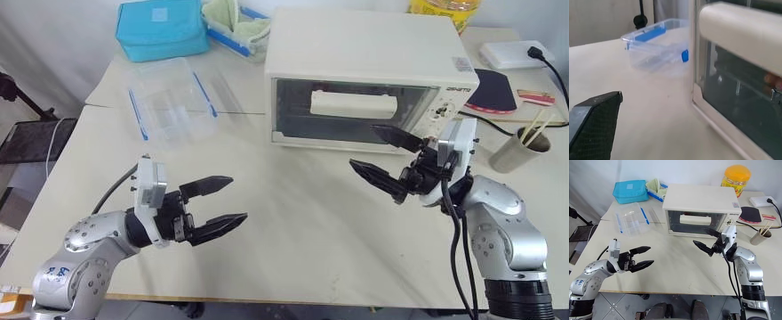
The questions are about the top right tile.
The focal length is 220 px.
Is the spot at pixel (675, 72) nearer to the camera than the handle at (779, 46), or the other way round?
The handle at (779, 46)
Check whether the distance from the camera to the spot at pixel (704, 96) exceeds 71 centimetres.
No
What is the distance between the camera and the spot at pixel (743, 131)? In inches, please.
9.1 inches
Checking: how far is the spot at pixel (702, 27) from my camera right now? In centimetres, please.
18.9 centimetres
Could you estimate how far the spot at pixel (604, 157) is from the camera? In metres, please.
0.080 metres
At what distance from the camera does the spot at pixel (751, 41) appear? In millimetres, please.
144 millimetres
